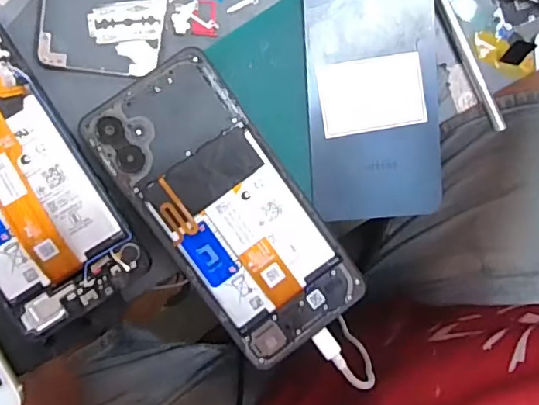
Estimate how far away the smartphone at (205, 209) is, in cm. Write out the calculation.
Edges: (132, 83), (316, 339)
Physical size parallel to the image plane: about 16.7 cm
Size in the image = sqrt((316 - 132)^2 + (339 - 83)^2) = 315 px
Focal length: about 550 px
Depth = focal length * physical size / size in the image = 550 * 16.7 / 315 = 29.2 cm
